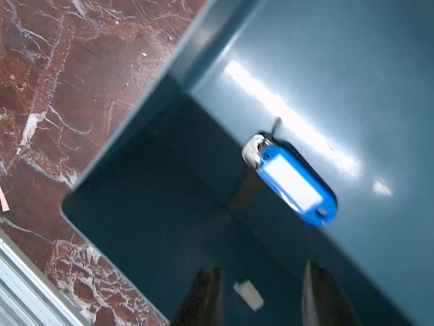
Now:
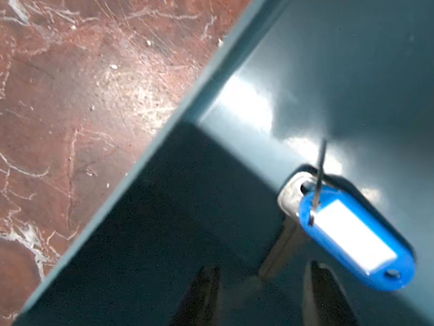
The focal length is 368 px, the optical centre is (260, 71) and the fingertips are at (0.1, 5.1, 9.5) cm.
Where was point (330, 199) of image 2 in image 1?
[276, 154]
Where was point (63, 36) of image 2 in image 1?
[109, 28]
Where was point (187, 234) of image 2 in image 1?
[181, 172]
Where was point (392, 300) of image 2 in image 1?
[320, 233]
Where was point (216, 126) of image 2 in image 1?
[204, 98]
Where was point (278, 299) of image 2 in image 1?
[244, 227]
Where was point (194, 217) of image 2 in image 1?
[189, 162]
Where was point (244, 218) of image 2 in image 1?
[219, 166]
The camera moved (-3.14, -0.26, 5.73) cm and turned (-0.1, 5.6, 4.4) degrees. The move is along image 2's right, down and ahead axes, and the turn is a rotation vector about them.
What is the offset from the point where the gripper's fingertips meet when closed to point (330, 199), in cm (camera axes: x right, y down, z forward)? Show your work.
Match in image 1: (276, 154)
Lens distortion: small
Without the rotation = (276, 154) rotated by (0.1, -5.6, -4.4) degrees = (246, 153)
Disparity in x = 246 - 330 = -84 px
Pixels from centre = 246 - 260 = -14 px
Depth = (focal length * move right - pixels from centre * move ahead) / disparity = (368 * (-3.14) - (-14) * 5.73) / (-84) = (-1155.52 - (-80.22)) / (-84) = -1075.3 / (-84) = 12.8 cm
Right of the camera ≈ 2.4 cm
Down from the camera ≈ 4.2 cm
From the fingertips = (right, down, depth) - fingertips = (2.4, 4.2, 12.8) - (0.1, 5.1, 9.5) = (2.3, -0.9, 3.3) cm
Between the fingers? no
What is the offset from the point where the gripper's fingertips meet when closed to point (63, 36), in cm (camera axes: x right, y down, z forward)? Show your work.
Match in image 1: (109, 28)
Lens distortion: small
Without the rotation = (109, 28) rotated by (0.1, -5.6, -4.4) degrees = (62, 39)
Disparity in y = 39 - 36 = 3 px, too small to triangulate
Depth by eye ≈ 20.9 cm
Right of the camera = (x - centre x) * depth / focal length = (63 - 260) * 20.9 / 368 = -11.2 cm
Down from the camera = (y - centre y) * depth / focal length = (36 - 71) * 20.9 / 368 = -2.0 cm
From the fingertips = (right, down, depth) - fingertips = (-11.2, -2.0, 20.9) - (0.1, 5.1, 9.5) = (-11.3, -7.1, 11.4) cm
Between the fingers? no
